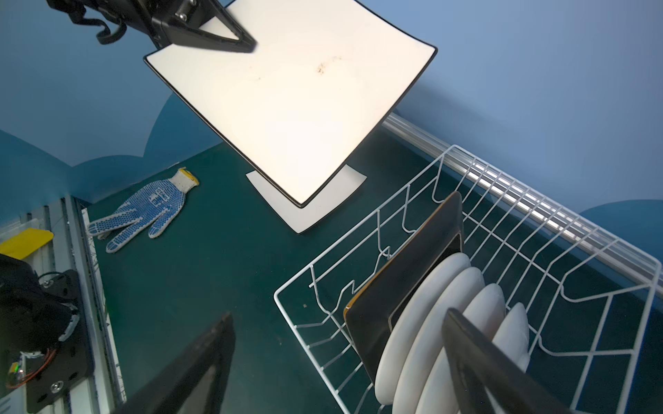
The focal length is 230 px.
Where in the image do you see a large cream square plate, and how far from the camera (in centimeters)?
(286, 107), 23.7 centimeters

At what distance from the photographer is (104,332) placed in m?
0.382

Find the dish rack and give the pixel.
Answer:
(358,258)

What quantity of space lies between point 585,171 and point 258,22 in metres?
0.564

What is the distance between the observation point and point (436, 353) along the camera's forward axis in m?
0.217

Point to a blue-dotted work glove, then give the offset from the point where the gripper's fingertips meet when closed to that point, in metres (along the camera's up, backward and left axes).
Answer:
(142,211), offset (0.003, -0.427, 0.428)

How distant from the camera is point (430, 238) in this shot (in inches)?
10.04

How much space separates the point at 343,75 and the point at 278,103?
7.5cm

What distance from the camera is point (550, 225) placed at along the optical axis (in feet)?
1.384

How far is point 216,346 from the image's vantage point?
81mm

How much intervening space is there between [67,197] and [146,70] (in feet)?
1.130

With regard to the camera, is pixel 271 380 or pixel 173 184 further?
pixel 173 184

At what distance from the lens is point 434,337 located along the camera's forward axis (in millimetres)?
222

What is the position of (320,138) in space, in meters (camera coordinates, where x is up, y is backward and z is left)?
(0.047, -0.231, 0.012)

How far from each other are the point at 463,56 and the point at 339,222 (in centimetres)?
40.1

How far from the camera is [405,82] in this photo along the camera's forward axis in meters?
0.249

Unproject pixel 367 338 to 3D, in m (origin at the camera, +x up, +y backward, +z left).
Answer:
(-0.139, -0.229, -0.034)

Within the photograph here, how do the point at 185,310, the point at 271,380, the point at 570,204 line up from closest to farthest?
the point at 271,380 < the point at 185,310 < the point at 570,204

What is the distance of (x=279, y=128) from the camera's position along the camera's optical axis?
0.231 metres

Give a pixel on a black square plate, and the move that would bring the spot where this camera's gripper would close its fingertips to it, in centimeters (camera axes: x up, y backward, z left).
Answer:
[413,272], offset (-3.1, -14.7, -8.4)

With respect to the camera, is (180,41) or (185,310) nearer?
(180,41)
